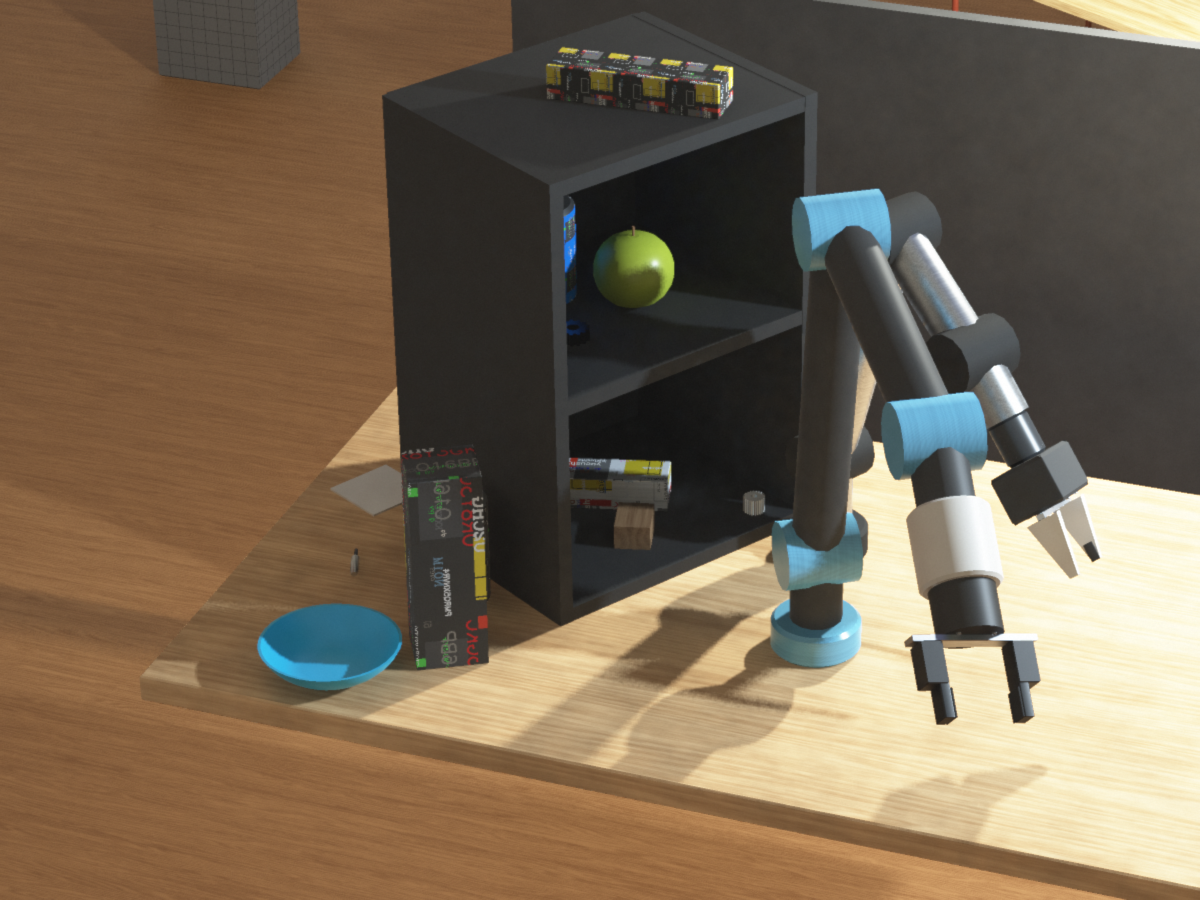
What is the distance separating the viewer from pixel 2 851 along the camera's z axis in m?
4.436

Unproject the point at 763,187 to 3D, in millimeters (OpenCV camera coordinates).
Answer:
(168, -270, 3637)

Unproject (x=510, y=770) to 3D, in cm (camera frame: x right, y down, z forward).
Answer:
(-8.7, 31.0, 342.6)

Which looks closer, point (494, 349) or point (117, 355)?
point (494, 349)

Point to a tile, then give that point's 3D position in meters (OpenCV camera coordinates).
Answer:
(373, 490), at (-0.246, 0.044, 3.849)

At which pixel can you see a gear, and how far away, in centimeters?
(754,503), 375.6 centimeters

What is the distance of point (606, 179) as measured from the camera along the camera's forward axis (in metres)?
3.407

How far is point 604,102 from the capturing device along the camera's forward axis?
11.549ft

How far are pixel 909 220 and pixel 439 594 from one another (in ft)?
1.936

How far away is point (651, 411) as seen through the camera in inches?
154.95

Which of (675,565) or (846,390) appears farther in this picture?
(675,565)

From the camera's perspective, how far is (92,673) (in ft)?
15.712

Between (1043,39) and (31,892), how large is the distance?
160.8 centimetres

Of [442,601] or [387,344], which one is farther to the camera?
[387,344]

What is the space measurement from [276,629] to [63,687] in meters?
1.271

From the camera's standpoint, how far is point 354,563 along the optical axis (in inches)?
145.80

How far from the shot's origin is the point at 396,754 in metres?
4.609

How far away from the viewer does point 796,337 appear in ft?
12.056

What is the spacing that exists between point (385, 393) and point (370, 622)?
75.25 inches
